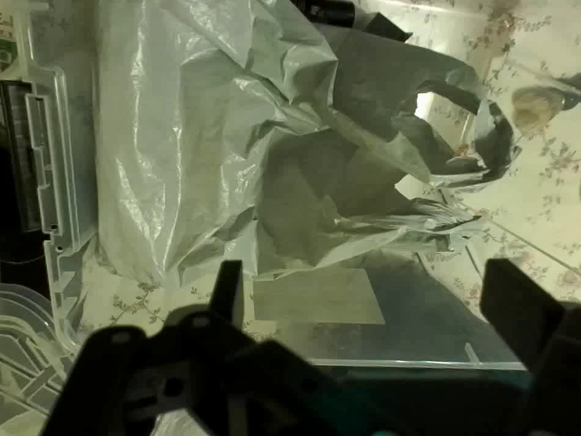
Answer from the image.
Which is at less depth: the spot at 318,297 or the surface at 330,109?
surface at 330,109
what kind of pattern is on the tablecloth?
it has a floral print with small flowers and leaves on a pale background.
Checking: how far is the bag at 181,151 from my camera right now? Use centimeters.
39.9
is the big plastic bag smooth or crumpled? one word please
crumpled
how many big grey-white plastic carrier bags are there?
just one
